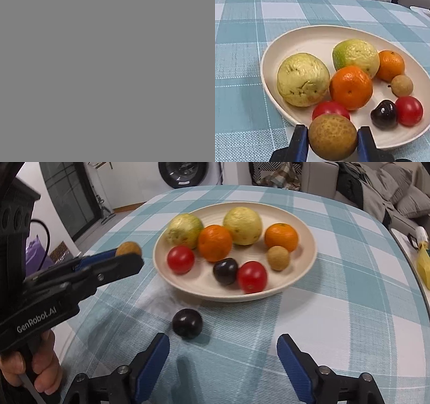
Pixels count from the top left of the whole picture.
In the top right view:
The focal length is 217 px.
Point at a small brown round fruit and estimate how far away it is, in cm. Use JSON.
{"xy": [332, 137], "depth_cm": 10.9}
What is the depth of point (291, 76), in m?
0.17
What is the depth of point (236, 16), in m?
0.33
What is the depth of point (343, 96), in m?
0.20
